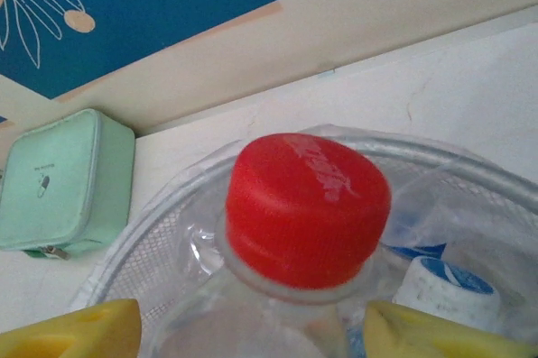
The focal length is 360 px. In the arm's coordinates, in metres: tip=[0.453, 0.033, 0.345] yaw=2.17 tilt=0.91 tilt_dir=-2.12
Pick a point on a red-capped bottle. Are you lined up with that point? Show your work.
Red-capped bottle: at (280, 230)
Spot straight below the gripper: (265, 316)
Gap right in the image ≈ 0.014 m
Gap up in the image ≈ 0.019 m
Image right, in the arm's axes = (cos(yaw), sin(yaw)) = (cos(2.17), sin(2.17)) = (-0.564, 0.826)
Image up, in the arm's axes = (-sin(yaw), cos(yaw)) = (-0.826, -0.564)
Move = gap right · image right + gap up · image up = 0.014 · (-0.564, 0.826) + 0.019 · (-0.826, -0.564) = (-0.024, 0.001) m
Goal = tip + move = (0.453, 0.033) + (-0.024, 0.001) = (0.429, 0.034) m
Distance to move = √((-0.024)² + 0.001²) = 0.024 m
Lined up (within 0.02 m)? 0.024 ≥ 0.02, so no
